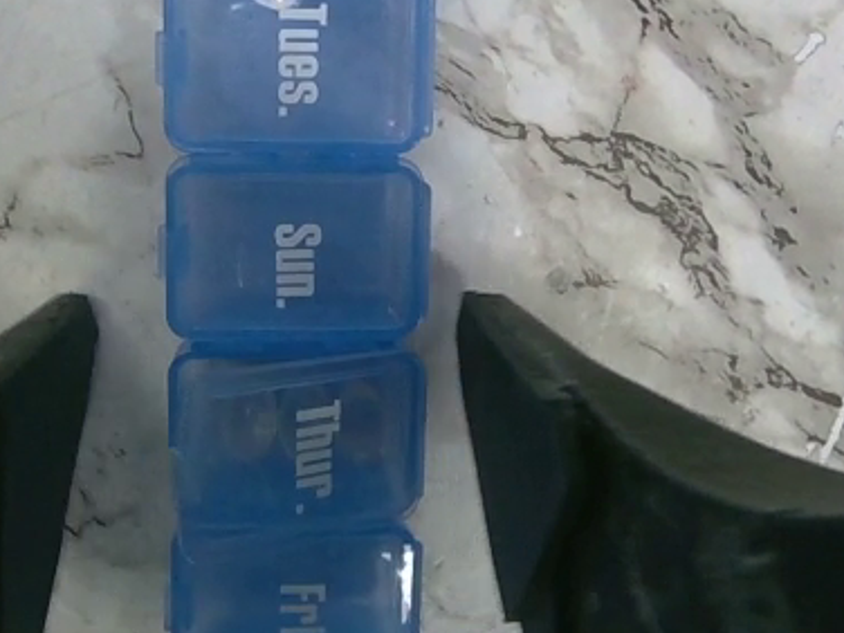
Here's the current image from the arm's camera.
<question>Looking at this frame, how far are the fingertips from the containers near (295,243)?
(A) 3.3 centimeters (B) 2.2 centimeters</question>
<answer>B</answer>
